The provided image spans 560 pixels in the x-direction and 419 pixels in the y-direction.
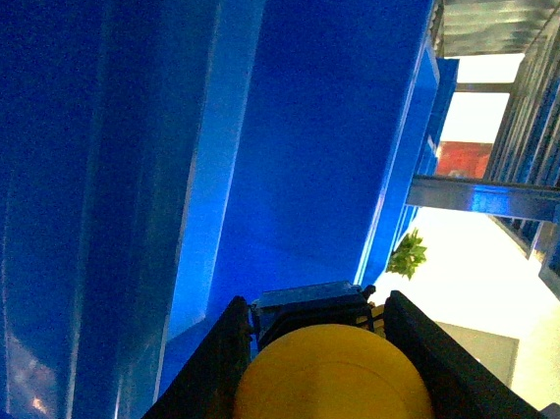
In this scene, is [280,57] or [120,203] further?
[280,57]

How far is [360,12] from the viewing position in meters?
0.346

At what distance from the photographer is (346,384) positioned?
0.221 feet

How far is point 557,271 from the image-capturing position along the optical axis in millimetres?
771

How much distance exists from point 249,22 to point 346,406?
0.354m

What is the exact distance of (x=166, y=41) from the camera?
0.064 metres

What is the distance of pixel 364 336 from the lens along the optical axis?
0.247ft

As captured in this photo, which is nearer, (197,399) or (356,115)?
(197,399)

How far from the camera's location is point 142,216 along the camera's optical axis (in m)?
0.072

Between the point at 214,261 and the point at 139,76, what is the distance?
1.246ft

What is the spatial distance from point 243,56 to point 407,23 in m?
0.146

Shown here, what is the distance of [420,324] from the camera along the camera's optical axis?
84mm

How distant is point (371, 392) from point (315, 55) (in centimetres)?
34.4

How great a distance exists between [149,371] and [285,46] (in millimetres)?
342

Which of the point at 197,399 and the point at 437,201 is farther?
the point at 437,201

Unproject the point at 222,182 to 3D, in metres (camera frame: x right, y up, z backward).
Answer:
(-0.058, 0.027, -0.395)

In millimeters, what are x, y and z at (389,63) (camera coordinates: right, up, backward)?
(97, 129, -349)

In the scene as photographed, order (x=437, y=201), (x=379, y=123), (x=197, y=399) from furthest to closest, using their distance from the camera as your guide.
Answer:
(x=437, y=201) → (x=379, y=123) → (x=197, y=399)

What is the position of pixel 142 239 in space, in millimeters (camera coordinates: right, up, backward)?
(-26, -6, -73)

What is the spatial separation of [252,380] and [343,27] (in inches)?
13.60

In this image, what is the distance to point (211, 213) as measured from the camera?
1.292 ft

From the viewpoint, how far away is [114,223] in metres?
0.073

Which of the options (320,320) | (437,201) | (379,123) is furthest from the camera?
(437,201)
